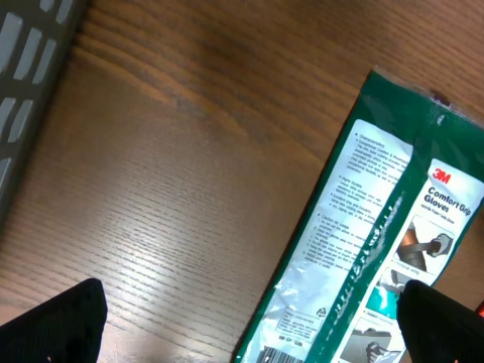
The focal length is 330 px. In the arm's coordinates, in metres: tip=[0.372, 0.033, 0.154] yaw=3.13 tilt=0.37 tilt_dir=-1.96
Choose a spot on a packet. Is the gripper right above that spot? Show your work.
Packet: at (415, 161)
Going straight down, the gripper lands at: (219, 202)
Offset right in the picture ≈ 0.153 m
Offset up in the picture ≈ 0.033 m
Picture right, in the arm's axes = (cos(yaw), sin(yaw)) = (cos(3.13), sin(3.13)) = (-1.000, 0.012)
Picture up, in the arm's axes = (-sin(yaw), cos(yaw)) = (-0.012, -1.000)
Move = offset right × picture right + offset up × picture up = 0.153 × (-1.000, 0.012) + 0.033 × (-0.012, -1.000) = (-0.153, -0.031) m
Goal = tip + move = (0.372, 0.033) + (-0.153, -0.031) = (0.219, 0.002) m
Length of the move = √((-0.153)² + (-0.031)²) = 0.156 m
Lined up (within 0.02 m)? 0.156 ≥ 0.02, so no
